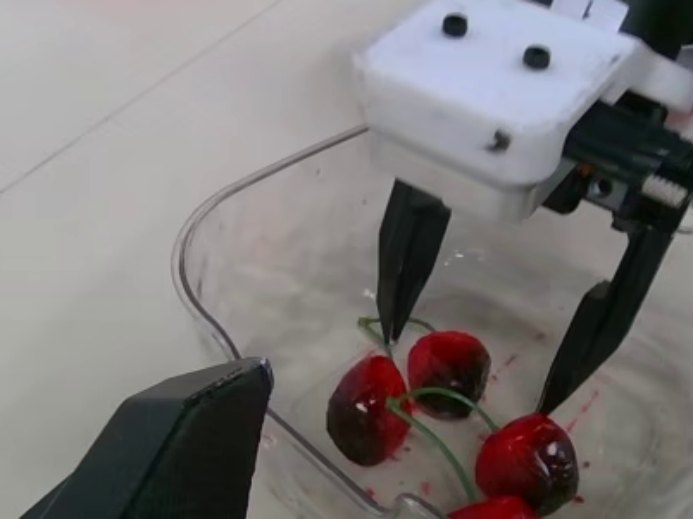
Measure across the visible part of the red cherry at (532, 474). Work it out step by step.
Actual size ≈ 2.8 cm
Edges: (501, 428), (555, 509)
Apparent size = √((555 - 501)² + (509 - 428)²) = 97 px
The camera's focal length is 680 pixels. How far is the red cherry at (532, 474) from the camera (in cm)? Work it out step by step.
Distance from the camera = focal length × actual size / apparent size = 680 × 2.8 / 97 = 19.6 cm
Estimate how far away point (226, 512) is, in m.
0.082
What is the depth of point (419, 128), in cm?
12.6
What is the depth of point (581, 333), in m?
0.212
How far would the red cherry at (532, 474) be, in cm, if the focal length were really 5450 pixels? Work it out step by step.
Distance from the camera = focal length × actual size / apparent size = 5450 × 2.8 / 97 = 157.3 cm
